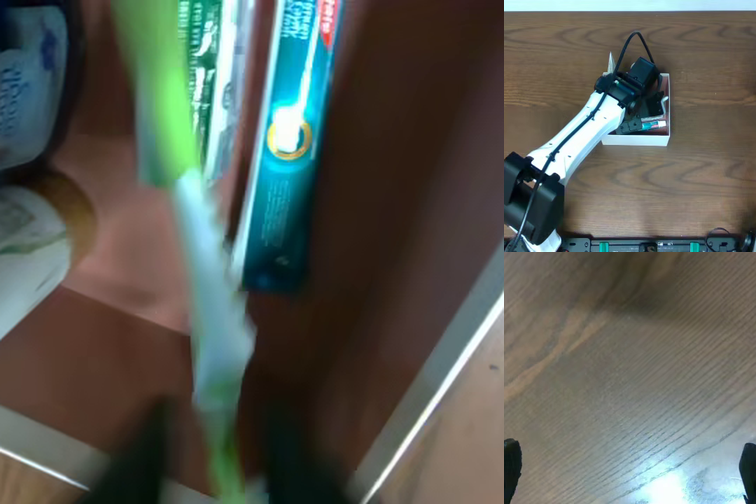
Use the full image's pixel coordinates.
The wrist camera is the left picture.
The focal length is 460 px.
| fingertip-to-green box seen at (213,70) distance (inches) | 3.9 |
